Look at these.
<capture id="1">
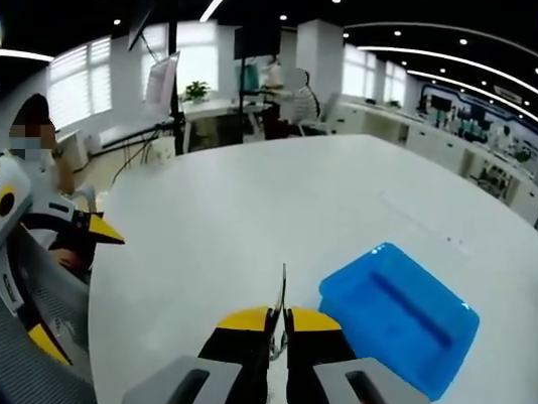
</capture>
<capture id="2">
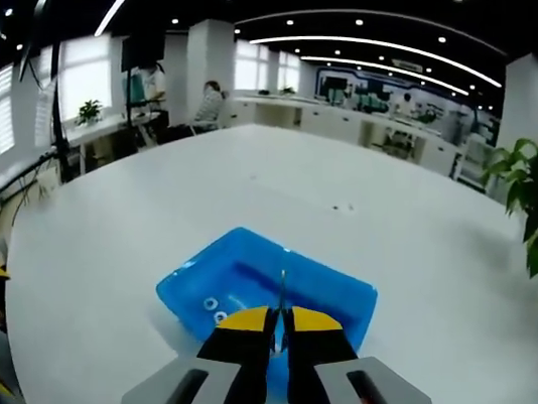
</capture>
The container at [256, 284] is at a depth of 0.23 meters.
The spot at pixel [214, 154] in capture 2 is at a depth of 0.62 meters.
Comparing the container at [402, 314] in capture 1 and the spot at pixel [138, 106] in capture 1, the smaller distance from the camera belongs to the container at [402, 314] in capture 1.
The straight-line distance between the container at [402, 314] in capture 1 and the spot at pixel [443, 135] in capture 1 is 2.50 meters.
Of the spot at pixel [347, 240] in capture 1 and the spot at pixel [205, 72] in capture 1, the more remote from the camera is the spot at pixel [205, 72] in capture 1.
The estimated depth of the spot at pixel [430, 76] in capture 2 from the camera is 3.22 meters.
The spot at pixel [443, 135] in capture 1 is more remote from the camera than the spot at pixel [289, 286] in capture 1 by 1.46 meters.
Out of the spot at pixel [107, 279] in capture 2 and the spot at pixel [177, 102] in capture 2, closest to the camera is the spot at pixel [107, 279] in capture 2.
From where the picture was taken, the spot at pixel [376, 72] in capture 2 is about 4.08 meters away.
